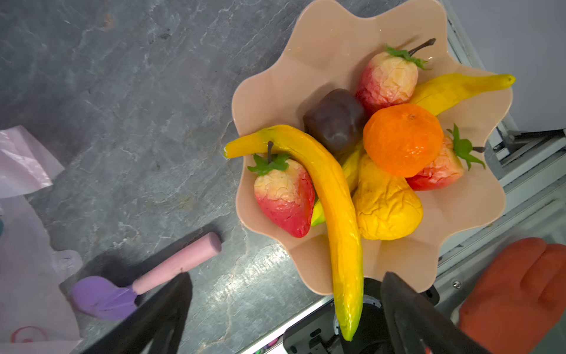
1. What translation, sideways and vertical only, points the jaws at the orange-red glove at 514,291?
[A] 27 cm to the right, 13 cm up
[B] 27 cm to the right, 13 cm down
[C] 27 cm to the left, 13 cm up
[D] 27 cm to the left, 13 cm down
B
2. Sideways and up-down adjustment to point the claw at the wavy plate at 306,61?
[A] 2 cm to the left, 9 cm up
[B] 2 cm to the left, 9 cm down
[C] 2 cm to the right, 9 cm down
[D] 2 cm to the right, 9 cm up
D
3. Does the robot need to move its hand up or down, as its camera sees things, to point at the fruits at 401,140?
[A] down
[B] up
B
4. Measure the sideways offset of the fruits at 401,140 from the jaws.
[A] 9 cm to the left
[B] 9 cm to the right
B
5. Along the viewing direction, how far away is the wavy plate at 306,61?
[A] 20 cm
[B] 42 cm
A
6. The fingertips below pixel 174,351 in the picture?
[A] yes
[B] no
B
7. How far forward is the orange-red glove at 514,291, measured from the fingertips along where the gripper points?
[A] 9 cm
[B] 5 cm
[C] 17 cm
A
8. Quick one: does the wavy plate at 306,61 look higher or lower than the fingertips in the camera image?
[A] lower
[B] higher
B
